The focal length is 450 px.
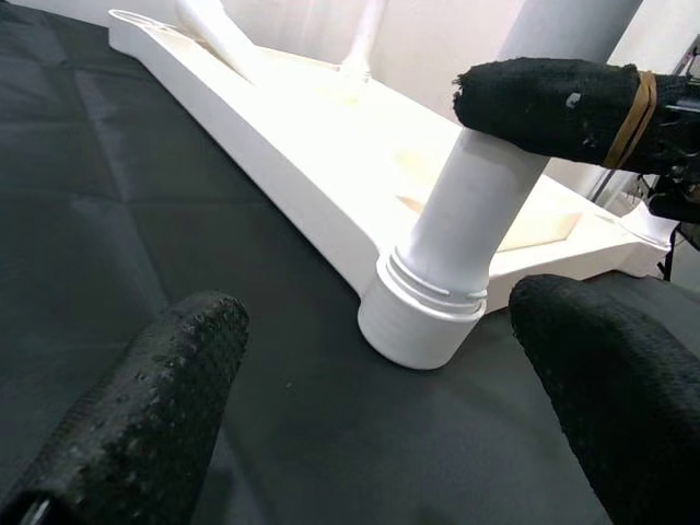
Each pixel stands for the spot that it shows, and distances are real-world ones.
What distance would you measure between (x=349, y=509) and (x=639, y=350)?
0.113 m

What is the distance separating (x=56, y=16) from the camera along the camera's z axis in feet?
1.711

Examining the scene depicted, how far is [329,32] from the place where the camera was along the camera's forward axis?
747mm

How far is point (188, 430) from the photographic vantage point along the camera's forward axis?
68mm

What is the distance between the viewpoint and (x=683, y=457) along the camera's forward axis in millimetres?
58

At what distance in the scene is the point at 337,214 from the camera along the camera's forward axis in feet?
0.859

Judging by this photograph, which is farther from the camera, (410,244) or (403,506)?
(410,244)

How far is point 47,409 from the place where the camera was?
137mm

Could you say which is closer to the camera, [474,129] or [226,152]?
[474,129]

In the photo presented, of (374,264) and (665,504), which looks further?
(374,264)

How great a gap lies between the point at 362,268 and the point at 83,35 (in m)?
0.472

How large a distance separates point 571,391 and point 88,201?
0.244m

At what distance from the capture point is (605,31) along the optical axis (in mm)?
151

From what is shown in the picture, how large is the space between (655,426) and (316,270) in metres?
0.208

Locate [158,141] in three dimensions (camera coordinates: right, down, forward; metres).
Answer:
(-0.147, -0.089, 0.330)

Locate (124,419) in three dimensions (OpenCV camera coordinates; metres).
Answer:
(-0.030, 0.020, 0.057)

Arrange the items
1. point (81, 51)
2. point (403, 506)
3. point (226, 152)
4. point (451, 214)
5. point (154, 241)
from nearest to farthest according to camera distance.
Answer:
point (403, 506) < point (451, 214) < point (154, 241) < point (226, 152) < point (81, 51)

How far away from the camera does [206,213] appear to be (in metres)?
0.268

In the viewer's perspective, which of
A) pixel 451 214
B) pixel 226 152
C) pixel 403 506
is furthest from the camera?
pixel 226 152

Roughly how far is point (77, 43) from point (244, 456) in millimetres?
503

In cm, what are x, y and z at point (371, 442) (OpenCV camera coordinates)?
(0.6, 6.9, 17.1)

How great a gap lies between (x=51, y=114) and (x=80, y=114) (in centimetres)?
2.0

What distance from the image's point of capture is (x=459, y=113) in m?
0.170
